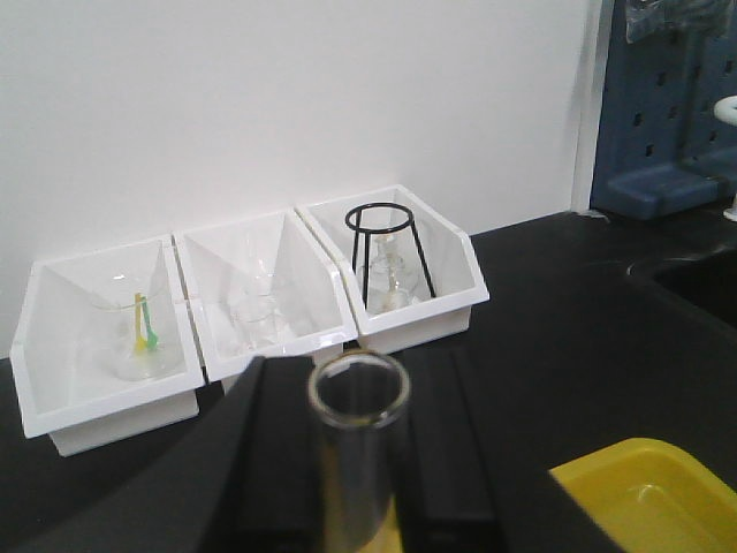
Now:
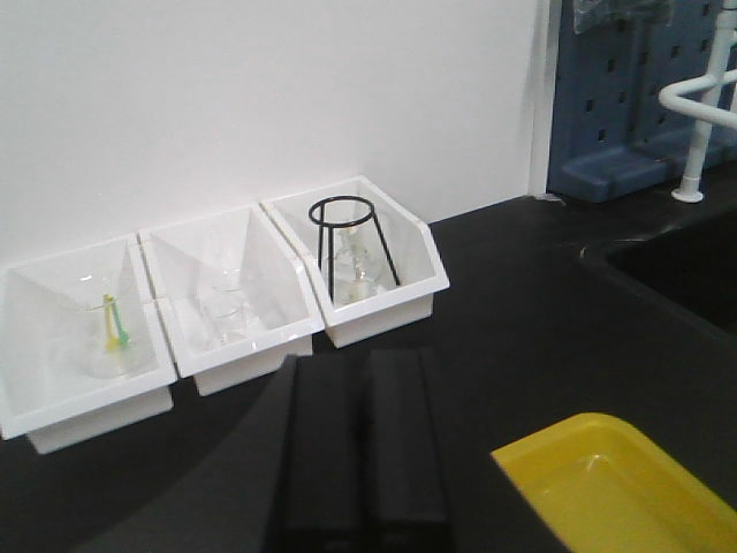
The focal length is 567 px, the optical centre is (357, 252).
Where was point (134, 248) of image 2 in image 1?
[168, 249]
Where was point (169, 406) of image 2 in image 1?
[195, 411]
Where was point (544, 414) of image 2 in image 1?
[590, 438]
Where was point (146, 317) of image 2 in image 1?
[177, 317]
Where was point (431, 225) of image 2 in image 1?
[471, 236]
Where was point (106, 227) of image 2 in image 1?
[140, 227]
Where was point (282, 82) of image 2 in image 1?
[322, 86]
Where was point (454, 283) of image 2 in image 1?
[493, 297]
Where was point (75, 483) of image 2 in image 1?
[97, 485]
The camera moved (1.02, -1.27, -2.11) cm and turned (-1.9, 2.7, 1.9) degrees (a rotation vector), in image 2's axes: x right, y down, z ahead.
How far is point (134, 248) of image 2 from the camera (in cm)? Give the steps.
In image 1: (168, 249)
Lens distortion: small
With the camera's turn undone = (168, 249) rotated by (1.9, -2.7, -1.9) degrees = (137, 237)
Parallax in y = 237 - 248 = -11 px
Pixels from centre = 237 - 252 = -15 px
Depth = (focal length · move down - pixels from centre · move ahead) / parallax = (567 · (-1.27) - (-15) · (-2.11)) / (-11) = (-720.09 - 31.65) / (-11) = -751.74 / (-11) = 68.3 cm
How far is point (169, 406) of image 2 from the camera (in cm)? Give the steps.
In image 1: (195, 411)
Lens distortion: small
With the camera's turn undone = (195, 411) rotated by (1.9, -2.7, -1.9) degrees = (172, 399)
Parallax in y = 399 - 406 = -7 px, too small to triangulate
Depth ≈ 60.1 cm
